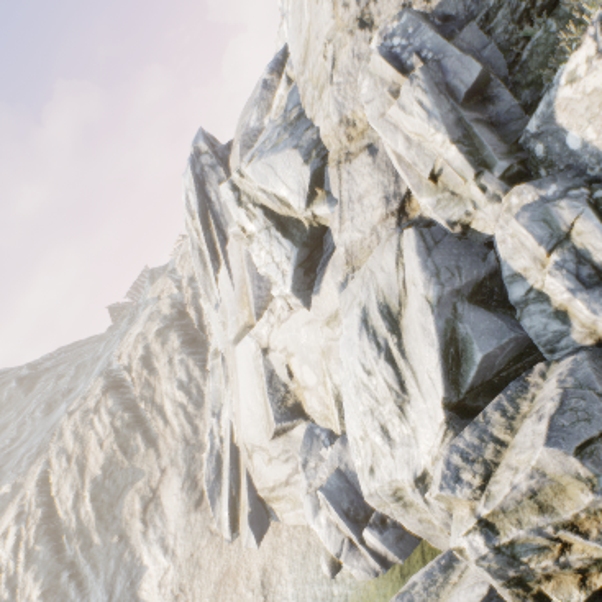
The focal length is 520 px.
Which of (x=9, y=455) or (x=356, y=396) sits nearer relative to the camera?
(x=356, y=396)

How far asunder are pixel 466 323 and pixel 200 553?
18.5 meters

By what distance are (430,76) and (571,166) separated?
2895mm

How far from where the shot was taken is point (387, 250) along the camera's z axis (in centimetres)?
1250

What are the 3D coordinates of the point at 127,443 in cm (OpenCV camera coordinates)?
(-1126, 945, 3379)

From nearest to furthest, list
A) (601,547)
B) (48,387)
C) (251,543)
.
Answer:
(601,547)
(251,543)
(48,387)

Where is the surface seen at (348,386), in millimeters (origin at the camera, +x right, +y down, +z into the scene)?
(1183, 2142, 12615)

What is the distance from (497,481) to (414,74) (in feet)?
23.3

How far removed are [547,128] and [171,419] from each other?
2745 cm

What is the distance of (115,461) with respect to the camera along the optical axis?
33512mm

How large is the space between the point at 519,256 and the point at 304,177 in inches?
296

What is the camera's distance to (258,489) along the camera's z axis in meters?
19.9

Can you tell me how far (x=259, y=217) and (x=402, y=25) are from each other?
7.51 meters

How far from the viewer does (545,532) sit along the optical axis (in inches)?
253

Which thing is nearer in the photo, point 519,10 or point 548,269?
point 548,269

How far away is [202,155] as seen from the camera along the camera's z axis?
2330 cm

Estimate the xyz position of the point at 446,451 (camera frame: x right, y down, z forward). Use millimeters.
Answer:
(2348, 2435, 7997)

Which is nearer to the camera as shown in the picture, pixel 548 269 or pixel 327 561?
pixel 548 269

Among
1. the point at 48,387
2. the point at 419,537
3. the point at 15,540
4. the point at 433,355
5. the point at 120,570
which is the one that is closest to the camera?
the point at 433,355

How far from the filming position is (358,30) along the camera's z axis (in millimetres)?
13296

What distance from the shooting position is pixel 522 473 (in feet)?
20.9

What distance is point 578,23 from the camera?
8.44 meters

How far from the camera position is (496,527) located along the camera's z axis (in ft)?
22.6
